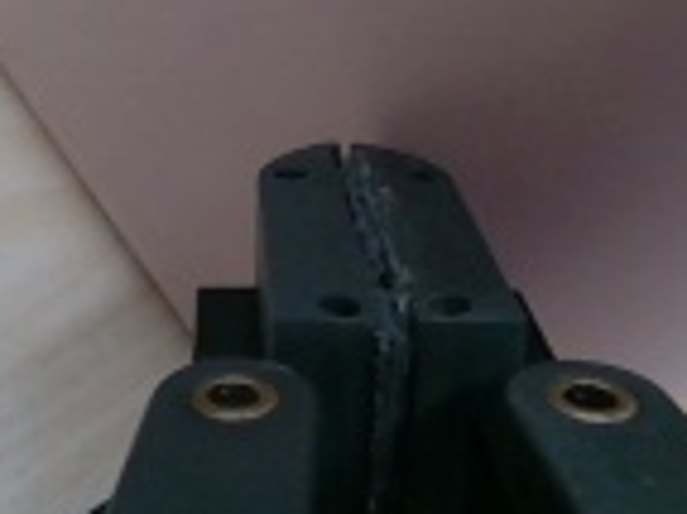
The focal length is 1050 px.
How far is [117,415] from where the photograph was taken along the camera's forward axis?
6.31 inches

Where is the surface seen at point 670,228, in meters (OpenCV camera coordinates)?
(0.027, -0.003, 0.091)

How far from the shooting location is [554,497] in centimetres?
6.8

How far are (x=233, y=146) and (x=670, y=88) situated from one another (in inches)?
2.55

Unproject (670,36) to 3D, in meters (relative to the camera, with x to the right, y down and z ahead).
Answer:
(0.023, -0.016, 0.076)

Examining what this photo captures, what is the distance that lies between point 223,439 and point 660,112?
0.135 ft

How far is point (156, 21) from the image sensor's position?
13.0 centimetres

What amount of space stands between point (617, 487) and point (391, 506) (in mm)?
22

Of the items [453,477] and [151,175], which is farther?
[151,175]

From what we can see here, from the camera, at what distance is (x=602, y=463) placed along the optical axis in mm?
70

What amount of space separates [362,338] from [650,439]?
0.022m

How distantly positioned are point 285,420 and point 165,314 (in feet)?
0.337

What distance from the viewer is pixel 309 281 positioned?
0.280ft

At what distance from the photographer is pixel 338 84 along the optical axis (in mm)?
102

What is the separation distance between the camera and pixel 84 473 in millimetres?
154

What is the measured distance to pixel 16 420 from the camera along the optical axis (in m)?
0.155

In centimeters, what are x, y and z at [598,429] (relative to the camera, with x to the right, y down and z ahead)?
(1.7, 1.2, 7.3)

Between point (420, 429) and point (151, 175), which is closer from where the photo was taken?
point (420, 429)

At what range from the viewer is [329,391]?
8.2 cm

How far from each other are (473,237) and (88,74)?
0.295 ft
